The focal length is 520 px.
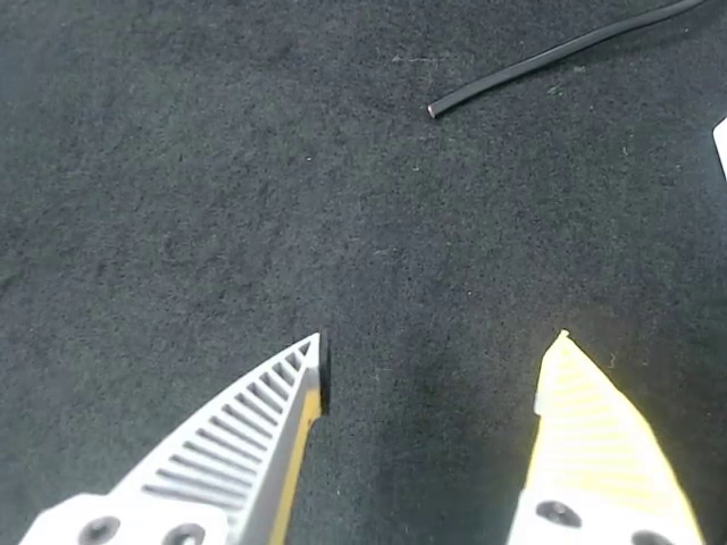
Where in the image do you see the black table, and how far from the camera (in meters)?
(206, 170), 0.187 meters

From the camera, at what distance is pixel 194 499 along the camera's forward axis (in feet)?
0.263

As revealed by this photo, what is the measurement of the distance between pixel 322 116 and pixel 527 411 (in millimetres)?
123

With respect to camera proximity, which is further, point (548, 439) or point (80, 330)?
point (80, 330)

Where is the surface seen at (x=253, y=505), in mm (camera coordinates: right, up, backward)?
(-15, -37, -79)

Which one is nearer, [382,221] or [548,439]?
[548,439]

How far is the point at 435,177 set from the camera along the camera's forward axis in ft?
0.592

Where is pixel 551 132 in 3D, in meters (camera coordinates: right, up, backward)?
(0.071, 0.048, -0.183)

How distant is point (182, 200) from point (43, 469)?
0.095 meters

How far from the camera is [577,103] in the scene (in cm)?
18.6

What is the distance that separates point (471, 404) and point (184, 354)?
9.1 cm

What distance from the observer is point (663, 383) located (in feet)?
0.508

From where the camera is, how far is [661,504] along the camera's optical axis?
7.7 centimetres

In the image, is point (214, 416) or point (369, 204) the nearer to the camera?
point (214, 416)

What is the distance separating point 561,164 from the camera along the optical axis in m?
0.179

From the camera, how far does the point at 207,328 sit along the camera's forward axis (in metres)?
0.168

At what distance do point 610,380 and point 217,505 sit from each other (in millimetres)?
125

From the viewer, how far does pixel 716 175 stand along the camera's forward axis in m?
0.174
